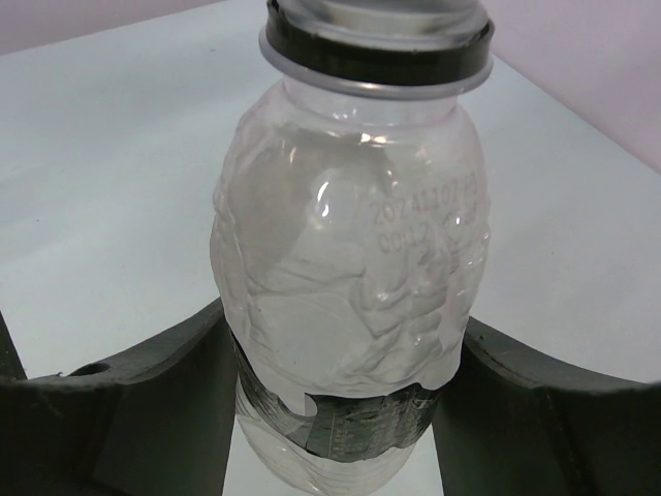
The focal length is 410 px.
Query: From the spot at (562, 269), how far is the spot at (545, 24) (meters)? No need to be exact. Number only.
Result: 0.36
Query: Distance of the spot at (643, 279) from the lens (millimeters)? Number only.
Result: 429
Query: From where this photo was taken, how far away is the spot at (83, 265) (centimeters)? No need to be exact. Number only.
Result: 36
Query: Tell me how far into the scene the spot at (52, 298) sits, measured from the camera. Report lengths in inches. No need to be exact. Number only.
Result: 13
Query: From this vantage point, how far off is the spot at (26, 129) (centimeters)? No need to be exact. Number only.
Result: 44
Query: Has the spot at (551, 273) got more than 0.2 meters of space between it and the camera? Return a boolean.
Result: True
